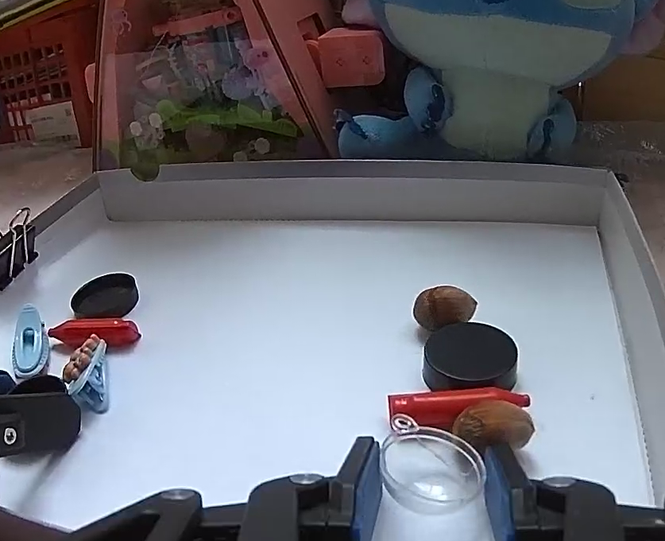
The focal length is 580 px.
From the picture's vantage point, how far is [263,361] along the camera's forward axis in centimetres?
22.8

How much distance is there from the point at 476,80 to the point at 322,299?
14.3 cm

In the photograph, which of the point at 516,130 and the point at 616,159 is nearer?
the point at 516,130

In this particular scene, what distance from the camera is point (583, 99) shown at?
0.365 metres

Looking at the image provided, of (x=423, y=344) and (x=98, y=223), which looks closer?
(x=423, y=344)

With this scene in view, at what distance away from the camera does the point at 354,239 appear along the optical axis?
301 millimetres

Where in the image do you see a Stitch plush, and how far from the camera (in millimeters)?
(495,13), 267 millimeters

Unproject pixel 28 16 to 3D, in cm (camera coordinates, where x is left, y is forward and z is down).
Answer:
(27.2, 43.5, -22.1)

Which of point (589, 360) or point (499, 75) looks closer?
point (589, 360)

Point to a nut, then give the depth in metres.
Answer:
(492,424), 0.163 metres

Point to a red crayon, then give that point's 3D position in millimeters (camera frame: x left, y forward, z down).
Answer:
(459,402), at (-40, 181, 42)

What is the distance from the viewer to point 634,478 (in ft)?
0.511

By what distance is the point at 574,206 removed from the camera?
0.937ft

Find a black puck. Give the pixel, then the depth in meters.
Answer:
(471,356), 0.200 meters

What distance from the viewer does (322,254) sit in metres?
0.292

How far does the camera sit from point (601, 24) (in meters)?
0.267

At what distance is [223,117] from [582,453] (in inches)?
11.37

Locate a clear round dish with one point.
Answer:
(433,468)

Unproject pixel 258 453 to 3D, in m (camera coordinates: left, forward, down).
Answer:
(0.025, 0.187, 0.059)

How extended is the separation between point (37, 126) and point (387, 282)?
16.69 inches

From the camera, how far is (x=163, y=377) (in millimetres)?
226

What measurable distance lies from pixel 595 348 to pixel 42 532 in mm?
200
